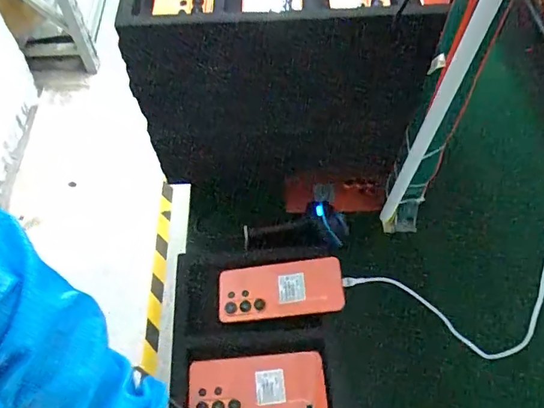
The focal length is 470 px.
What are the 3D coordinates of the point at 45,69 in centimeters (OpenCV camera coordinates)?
(-96.7, -57.7, 202.0)

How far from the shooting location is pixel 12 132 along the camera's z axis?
176.8cm

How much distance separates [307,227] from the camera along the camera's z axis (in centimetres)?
77.3

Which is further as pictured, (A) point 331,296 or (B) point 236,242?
(B) point 236,242

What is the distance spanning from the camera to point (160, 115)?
0.663 m

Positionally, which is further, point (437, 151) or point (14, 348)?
point (437, 151)

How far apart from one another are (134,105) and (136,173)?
31.8cm

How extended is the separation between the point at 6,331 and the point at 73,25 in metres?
1.827

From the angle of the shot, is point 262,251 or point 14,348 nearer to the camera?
point 14,348

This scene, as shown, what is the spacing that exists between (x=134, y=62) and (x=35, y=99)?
5.113ft

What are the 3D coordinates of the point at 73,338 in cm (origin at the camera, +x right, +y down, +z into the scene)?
(-16.2, 11.0, 38.6)

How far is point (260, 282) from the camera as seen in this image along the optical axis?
0.682 meters

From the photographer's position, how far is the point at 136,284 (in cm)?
168.1

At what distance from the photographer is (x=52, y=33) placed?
73.41 inches

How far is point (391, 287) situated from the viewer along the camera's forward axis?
2.137ft

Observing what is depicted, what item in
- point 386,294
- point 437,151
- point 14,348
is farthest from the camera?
point 437,151

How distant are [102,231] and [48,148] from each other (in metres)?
0.445

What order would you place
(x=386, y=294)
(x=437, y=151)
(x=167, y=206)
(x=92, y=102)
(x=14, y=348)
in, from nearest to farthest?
(x=14, y=348) < (x=386, y=294) < (x=437, y=151) < (x=167, y=206) < (x=92, y=102)

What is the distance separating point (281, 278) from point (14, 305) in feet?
1.252

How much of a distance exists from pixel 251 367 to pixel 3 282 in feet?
1.165

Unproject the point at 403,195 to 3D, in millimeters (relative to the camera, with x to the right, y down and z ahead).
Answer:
(222, -14, 798)

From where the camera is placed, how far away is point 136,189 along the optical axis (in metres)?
2.223

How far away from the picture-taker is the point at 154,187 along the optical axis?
2.249m
